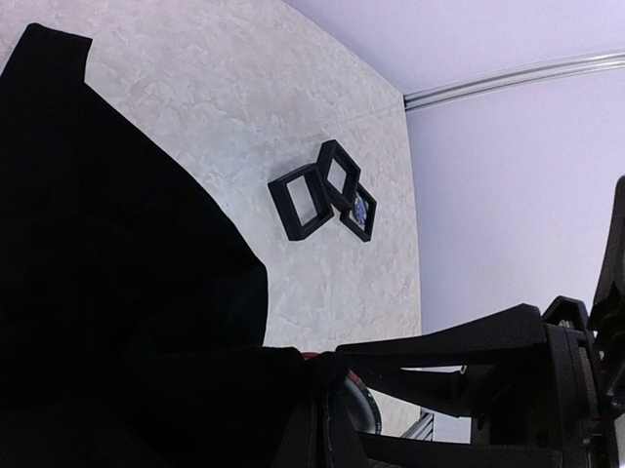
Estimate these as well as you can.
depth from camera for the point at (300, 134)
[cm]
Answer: approx. 40.9cm
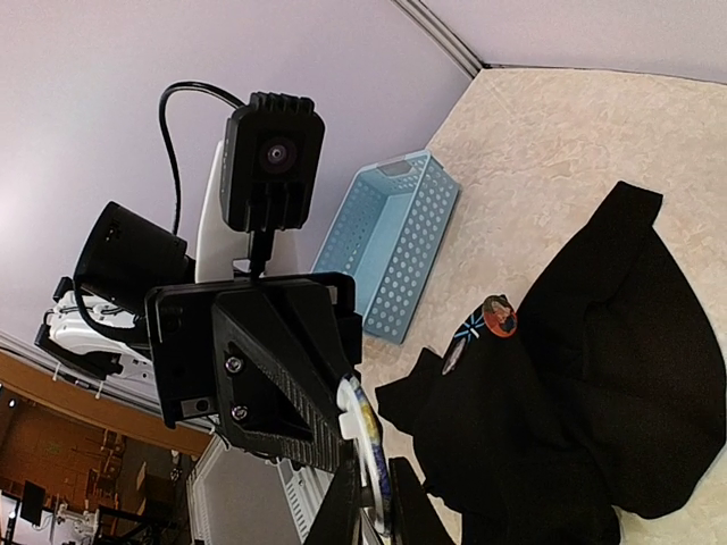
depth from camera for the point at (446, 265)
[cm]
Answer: approx. 54.6cm
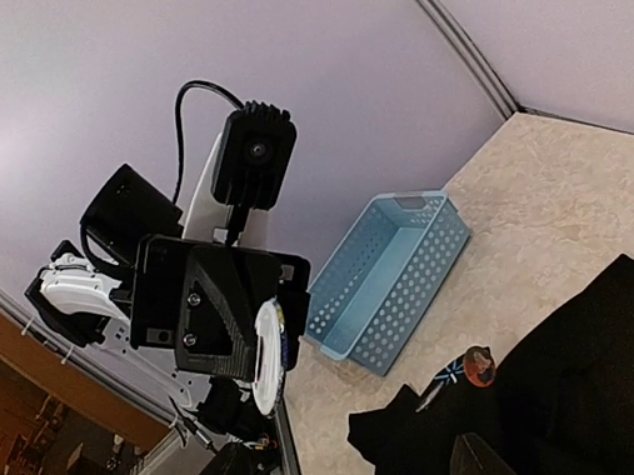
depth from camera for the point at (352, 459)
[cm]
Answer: approx. 51.7cm
